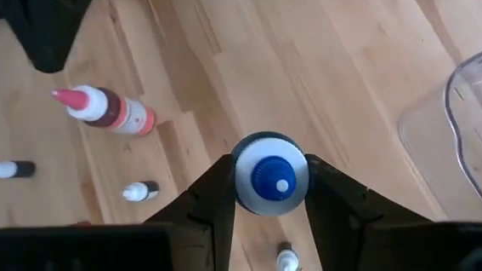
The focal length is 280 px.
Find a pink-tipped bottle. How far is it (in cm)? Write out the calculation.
Position in the image: (109, 112)
Opposite edges: (98, 126), (108, 89)
Apparent size = √((108 - 98)² + (126 - 89)²) = 38 px
Physical size ≈ 3.3 cm
Depth = focal length × physical size / apparent size = 280 × 3.3 / 38 = 24.3 cm
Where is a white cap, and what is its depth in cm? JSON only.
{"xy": [1, 170], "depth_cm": 28.5}
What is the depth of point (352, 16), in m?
0.299
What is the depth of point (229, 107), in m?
0.301
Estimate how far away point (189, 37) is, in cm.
32.4
